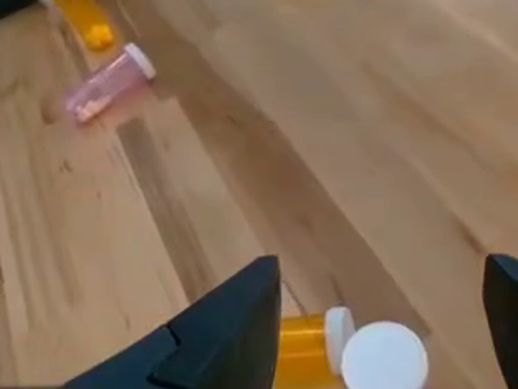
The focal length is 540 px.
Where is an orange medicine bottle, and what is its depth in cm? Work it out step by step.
Pixel: (313, 338)
Endpoints: (311, 388), (319, 314)
Apparent size = sqrt((319 - 311)^2 + (388 - 314)^2) = 74 px
Physical size: about 3.2 cm
Distance from the camera = focal length * physical size / apparent size = 540 * 3.2 / 74 = 23.4 cm
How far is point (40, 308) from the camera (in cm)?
27.8
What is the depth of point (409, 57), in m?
0.335
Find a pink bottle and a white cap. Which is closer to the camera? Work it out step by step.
Pink bottle: pixel (128, 70), depth: about 36.4 cm
White cap: pixel (386, 358), depth: about 16.4 cm
Comparison: 16.4 < 36.4
Answer: white cap
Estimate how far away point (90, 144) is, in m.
0.347
